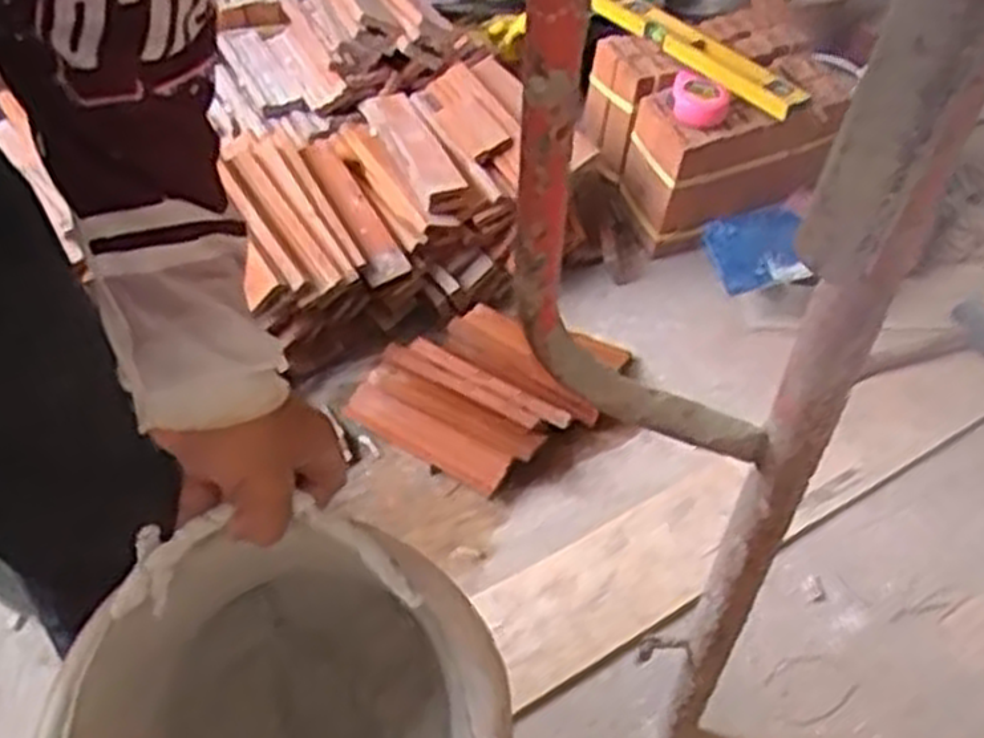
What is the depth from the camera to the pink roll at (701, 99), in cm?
153.4
